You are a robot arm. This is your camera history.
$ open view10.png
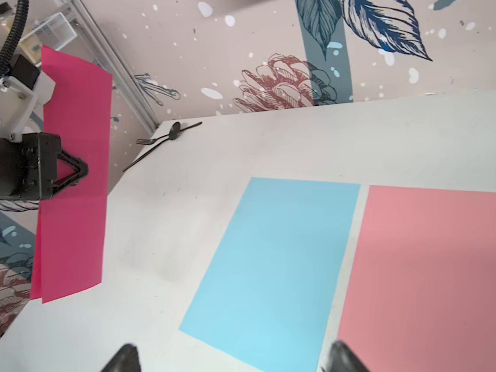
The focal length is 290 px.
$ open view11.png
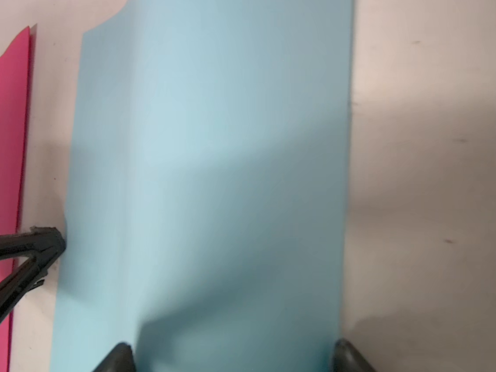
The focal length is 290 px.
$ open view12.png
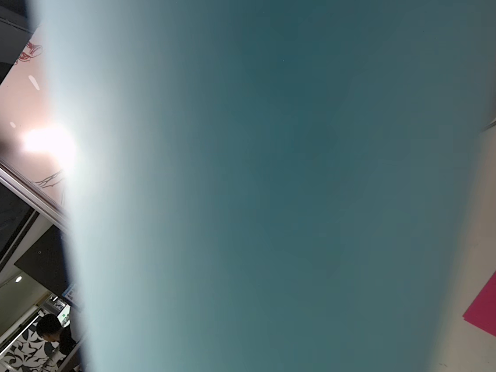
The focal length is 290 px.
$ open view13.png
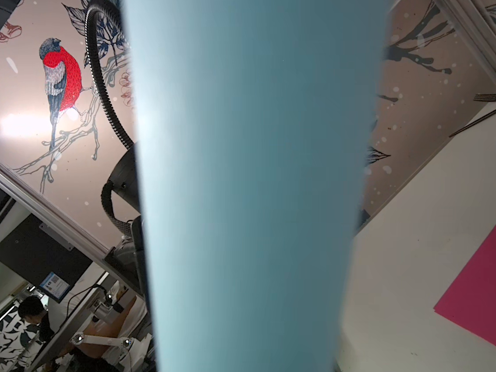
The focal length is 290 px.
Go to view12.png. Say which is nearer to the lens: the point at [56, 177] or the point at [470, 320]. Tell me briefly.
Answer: Should be the point at [470, 320].
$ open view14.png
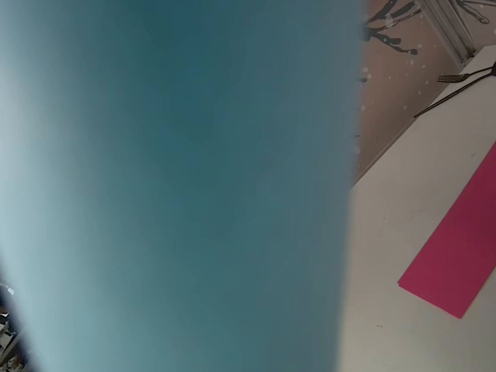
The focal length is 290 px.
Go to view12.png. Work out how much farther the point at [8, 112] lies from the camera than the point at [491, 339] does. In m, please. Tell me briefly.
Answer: The gap is 0.285m.
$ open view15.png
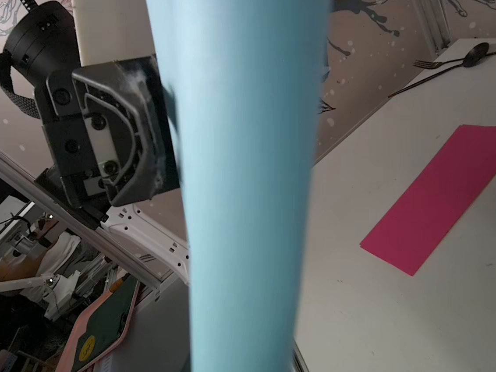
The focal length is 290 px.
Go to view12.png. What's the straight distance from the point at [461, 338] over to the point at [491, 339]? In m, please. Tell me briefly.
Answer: That's roughly 0.038m.
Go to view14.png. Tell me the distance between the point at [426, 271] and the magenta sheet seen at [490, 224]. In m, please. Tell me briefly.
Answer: Estimated: 0.108m.
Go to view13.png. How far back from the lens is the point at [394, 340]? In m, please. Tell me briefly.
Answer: Looks like 0.499m.
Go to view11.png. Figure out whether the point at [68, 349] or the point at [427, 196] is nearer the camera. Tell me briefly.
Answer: That's the point at [427, 196].
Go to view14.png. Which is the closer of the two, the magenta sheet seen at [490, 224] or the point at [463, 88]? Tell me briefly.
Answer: The magenta sheet seen at [490, 224] is the nearer one.
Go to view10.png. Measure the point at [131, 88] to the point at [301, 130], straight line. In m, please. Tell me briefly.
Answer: 0.560m
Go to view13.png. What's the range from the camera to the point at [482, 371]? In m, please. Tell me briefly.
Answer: Around 0.387m.
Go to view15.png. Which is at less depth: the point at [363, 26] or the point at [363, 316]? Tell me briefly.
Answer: The nearer one is the point at [363, 316].
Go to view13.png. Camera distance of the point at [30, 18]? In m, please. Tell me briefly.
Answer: 0.652m.
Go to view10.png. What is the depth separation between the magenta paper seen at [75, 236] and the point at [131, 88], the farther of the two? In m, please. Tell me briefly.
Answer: By about 0.528m.
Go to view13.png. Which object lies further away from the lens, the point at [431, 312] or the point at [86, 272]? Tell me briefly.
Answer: My answer is the point at [86, 272].
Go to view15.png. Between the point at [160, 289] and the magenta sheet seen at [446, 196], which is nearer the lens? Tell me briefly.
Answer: Going with the magenta sheet seen at [446, 196].
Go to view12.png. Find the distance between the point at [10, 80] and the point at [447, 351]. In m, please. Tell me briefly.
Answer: Close to 1.013m.
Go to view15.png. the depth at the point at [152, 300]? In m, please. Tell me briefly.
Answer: It's about 0.831m away.
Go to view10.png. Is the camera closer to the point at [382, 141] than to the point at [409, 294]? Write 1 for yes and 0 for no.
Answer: 0
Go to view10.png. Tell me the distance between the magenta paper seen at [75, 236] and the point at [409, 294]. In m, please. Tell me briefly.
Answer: Approximately 0.419m.
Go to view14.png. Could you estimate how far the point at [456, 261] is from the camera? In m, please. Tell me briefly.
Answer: Its depth is about 0.462m.
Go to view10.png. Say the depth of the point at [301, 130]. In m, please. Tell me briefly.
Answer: The camera is 0.651m from the point at [301, 130].
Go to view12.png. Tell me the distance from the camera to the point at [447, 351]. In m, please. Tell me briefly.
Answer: Looks like 0.448m.
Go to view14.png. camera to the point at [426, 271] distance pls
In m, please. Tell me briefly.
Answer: Estimated at 0.487m.
